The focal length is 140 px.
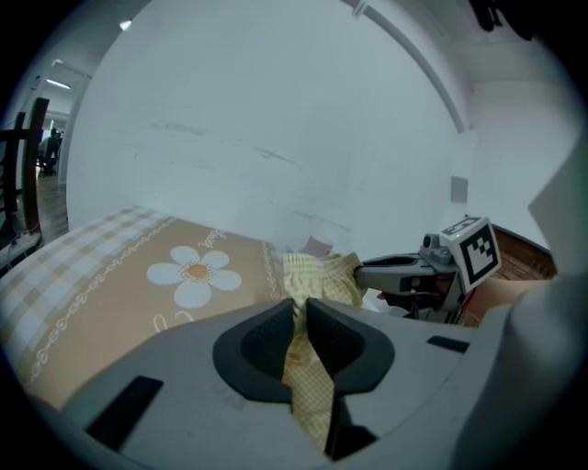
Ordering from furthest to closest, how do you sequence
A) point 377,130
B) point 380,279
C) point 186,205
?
1. point 377,130
2. point 186,205
3. point 380,279

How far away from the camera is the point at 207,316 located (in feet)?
0.543

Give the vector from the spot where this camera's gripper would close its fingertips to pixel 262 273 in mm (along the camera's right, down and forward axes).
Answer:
(-85, 39, 209)

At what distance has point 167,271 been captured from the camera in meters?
0.198

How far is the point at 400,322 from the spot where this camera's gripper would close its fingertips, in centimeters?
7.2

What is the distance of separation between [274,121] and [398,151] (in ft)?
1.835

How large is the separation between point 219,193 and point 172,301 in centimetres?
33.9

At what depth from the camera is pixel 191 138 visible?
31.1cm

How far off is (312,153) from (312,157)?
1.3 centimetres

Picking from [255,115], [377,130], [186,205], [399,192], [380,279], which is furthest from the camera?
[399,192]

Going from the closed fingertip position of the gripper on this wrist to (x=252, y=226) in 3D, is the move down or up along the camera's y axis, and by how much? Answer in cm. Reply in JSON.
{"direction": "up", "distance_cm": 8.1}

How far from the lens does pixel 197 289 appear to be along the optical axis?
0.200 meters

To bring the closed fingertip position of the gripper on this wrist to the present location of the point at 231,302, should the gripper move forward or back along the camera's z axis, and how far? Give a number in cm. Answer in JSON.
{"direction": "forward", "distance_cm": 9.9}

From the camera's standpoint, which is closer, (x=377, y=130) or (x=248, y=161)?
(x=248, y=161)

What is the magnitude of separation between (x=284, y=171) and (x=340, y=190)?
0.223 m

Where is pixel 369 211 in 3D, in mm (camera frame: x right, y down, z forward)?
(337, -102, 572)

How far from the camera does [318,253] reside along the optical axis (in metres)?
0.422

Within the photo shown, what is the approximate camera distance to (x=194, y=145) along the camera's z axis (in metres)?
0.323

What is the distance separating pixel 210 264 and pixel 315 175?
0.414 m

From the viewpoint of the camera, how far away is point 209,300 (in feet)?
0.629

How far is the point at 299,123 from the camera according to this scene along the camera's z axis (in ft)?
1.233

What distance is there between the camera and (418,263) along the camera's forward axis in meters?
0.149

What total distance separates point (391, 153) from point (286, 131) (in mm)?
475

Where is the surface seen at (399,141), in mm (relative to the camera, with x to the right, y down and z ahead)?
(482, -428, 478)

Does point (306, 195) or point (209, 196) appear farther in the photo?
point (306, 195)

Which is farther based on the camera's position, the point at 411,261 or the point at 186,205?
the point at 186,205

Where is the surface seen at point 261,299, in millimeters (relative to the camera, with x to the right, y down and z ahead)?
(-62, 122, 241)
